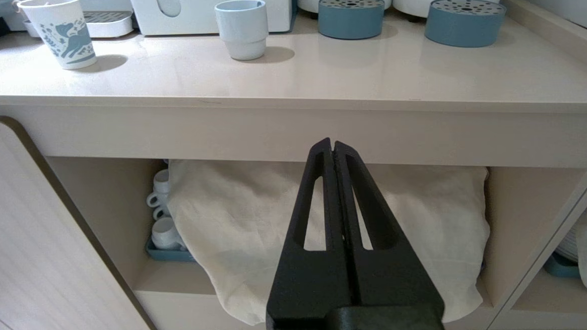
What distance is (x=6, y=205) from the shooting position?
1.886 ft

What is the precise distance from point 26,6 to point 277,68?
343 millimetres

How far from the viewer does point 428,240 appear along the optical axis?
67.9 cm

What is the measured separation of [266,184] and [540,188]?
1.692ft

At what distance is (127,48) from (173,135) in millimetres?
231

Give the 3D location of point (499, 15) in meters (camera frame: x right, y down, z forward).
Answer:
(0.326, -0.237, 0.503)

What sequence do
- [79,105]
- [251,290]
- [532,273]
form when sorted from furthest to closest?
[251,290] > [532,273] > [79,105]

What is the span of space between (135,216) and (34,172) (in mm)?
269

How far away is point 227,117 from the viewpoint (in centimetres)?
43.2

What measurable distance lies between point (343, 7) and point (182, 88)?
30.5cm

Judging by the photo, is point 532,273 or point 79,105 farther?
point 532,273

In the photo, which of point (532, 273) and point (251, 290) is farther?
point (251, 290)

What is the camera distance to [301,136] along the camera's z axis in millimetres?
441

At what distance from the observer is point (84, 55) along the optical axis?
50.4 cm

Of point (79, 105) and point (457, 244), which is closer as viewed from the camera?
point (79, 105)

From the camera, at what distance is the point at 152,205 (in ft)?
2.654

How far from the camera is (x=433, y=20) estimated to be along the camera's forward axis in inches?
21.35

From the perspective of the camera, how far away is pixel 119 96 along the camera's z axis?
0.427 metres

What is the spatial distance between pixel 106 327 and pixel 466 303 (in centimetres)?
88.2

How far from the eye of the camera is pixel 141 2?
58.4 centimetres

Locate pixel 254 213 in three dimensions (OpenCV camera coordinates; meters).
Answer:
(-0.086, 0.105, 0.717)

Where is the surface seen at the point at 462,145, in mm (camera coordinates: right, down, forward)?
(226, -26, 428)

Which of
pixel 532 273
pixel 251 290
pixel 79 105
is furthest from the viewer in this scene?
pixel 251 290
